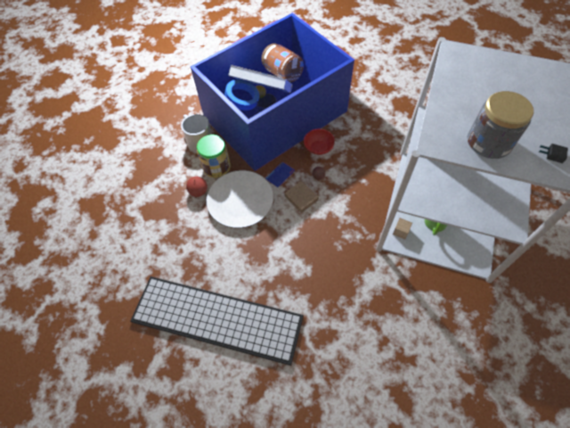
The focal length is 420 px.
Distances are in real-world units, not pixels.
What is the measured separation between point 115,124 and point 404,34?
3.769ft

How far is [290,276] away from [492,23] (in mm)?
1340

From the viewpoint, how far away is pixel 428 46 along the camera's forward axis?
1.621 meters

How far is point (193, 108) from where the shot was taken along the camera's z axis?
149.0cm

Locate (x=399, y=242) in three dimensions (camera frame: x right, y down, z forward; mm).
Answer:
(325, 80, 1198)

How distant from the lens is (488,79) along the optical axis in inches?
36.30

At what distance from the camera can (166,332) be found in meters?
1.090

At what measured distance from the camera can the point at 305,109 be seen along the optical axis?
1.287 metres

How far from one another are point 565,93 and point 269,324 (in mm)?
854

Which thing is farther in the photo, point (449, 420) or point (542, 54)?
point (542, 54)

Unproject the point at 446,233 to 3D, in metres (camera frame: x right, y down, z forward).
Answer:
(0.463, 0.055, 1.209)

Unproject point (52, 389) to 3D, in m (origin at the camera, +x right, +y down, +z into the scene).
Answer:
(-0.567, 0.427, 1.031)

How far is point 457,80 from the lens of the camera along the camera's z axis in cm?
92.3

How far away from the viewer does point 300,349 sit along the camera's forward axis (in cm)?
106.4

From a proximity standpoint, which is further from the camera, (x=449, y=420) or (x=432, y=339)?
(x=432, y=339)

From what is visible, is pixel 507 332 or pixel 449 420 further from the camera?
pixel 507 332

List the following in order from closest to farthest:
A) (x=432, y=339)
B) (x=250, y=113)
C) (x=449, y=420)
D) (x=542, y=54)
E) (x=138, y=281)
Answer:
(x=449, y=420) < (x=432, y=339) < (x=138, y=281) < (x=250, y=113) < (x=542, y=54)

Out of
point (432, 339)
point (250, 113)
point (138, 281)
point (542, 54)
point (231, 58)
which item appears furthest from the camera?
point (542, 54)

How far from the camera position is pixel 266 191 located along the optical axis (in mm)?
1286

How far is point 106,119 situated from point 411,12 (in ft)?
4.170

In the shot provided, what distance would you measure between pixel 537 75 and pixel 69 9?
180.3 centimetres

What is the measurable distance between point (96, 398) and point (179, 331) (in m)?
0.242

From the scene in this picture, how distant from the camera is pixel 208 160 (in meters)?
1.255
